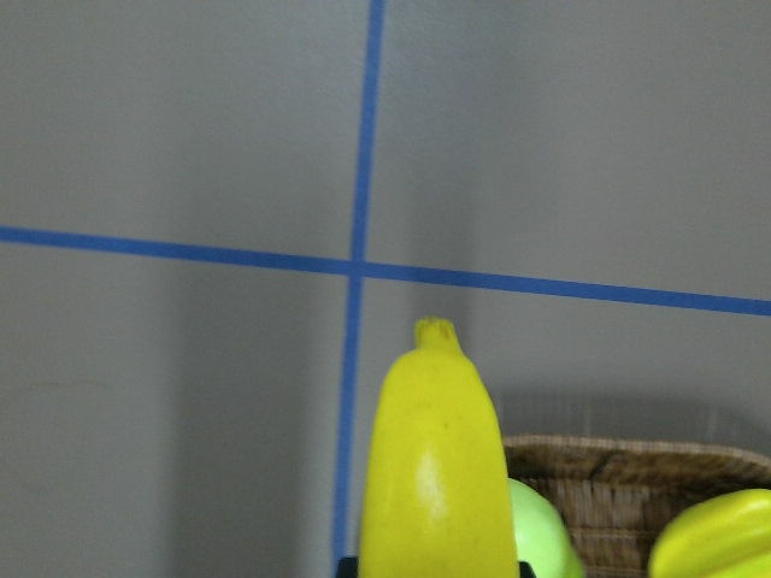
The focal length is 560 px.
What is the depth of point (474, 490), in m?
0.124
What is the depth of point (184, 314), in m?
0.381
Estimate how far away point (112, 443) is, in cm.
37.9
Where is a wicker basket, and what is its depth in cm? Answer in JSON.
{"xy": [617, 490], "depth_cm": 36.2}
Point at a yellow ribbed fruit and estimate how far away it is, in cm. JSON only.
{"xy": [437, 502], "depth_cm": 12.2}
